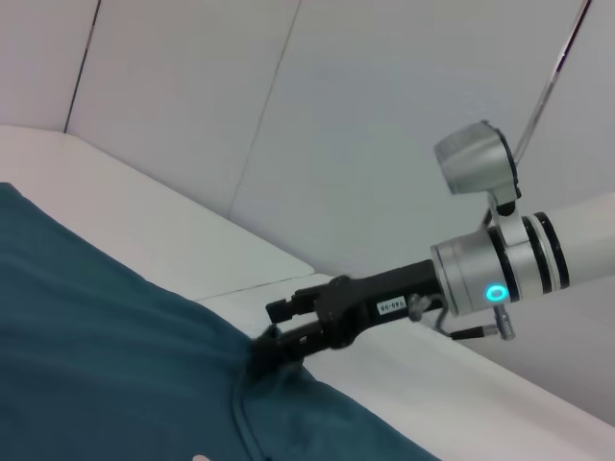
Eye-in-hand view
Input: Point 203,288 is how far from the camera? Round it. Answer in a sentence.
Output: The distance from the camera to point 203,288 is 66 centimetres.
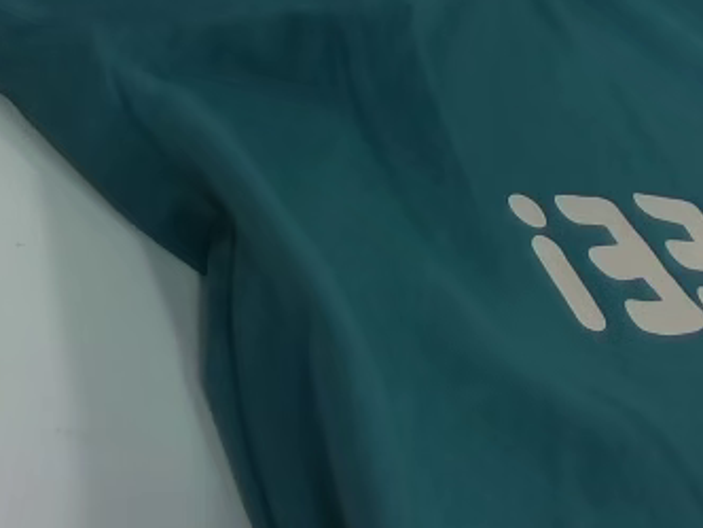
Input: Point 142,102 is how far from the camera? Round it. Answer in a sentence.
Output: The distance from the camera to point 142,102 is 30 centimetres.
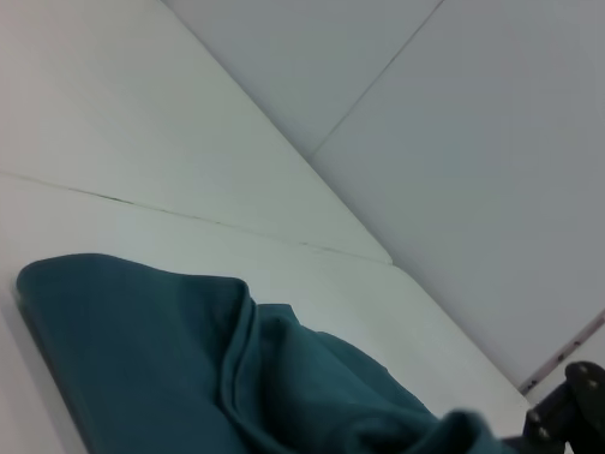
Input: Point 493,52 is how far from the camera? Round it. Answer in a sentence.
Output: The distance from the camera to point 493,52 is 87 centimetres.
